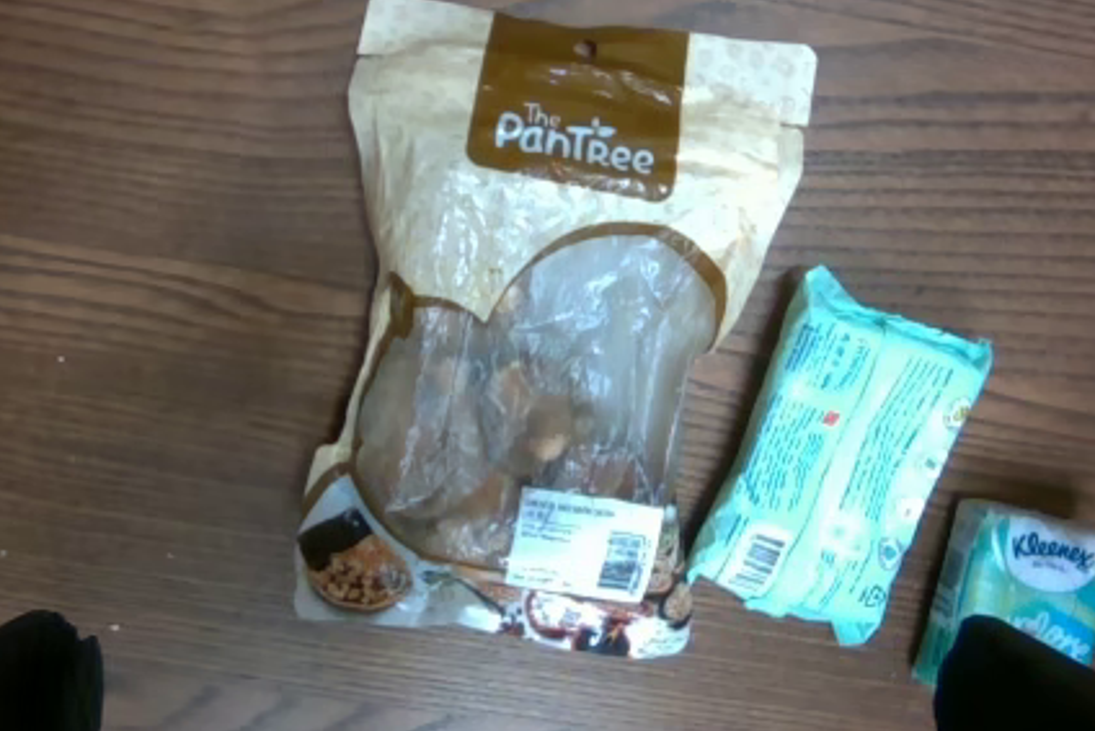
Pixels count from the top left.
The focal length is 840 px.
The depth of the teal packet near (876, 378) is 12in.
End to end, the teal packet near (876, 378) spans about 5in.
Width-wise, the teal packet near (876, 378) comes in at 3in.
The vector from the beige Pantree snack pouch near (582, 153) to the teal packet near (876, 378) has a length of 5in.
